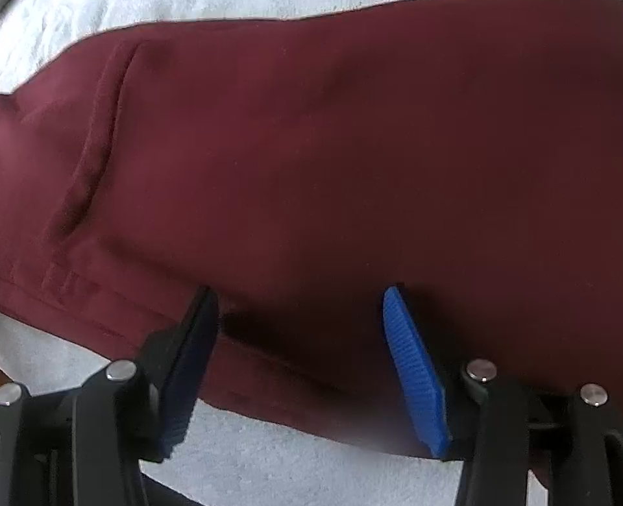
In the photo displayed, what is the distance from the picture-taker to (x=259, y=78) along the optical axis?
0.16 m

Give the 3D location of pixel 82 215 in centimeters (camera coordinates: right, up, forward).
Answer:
(-12.1, 1.7, 18.7)

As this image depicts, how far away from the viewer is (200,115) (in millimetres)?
167

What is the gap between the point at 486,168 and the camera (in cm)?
12.1

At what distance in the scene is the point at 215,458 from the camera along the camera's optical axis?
0.18 m

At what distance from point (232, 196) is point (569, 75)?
13.6cm

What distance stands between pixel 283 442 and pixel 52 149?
207 mm

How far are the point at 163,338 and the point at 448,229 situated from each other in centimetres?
9.1

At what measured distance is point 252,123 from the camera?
0.15 meters

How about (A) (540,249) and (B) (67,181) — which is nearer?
(A) (540,249)

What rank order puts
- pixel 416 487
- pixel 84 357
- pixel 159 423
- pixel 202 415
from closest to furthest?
pixel 159 423 → pixel 416 487 → pixel 202 415 → pixel 84 357

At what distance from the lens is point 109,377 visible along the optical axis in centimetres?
7.7

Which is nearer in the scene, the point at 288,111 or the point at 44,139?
the point at 288,111

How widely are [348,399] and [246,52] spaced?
15.1cm

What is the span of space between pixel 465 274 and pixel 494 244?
1.3cm

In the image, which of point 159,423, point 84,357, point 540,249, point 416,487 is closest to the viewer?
point 159,423

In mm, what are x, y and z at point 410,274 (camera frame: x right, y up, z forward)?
(32, -7, 129)

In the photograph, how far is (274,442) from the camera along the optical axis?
165 mm

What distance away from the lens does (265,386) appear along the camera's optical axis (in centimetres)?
14.8

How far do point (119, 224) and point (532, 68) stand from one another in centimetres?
18.8

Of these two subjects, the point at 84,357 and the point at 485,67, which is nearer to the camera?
the point at 485,67

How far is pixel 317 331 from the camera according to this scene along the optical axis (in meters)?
0.14

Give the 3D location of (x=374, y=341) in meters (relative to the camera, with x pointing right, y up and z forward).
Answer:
(0.022, -0.031, 0.136)
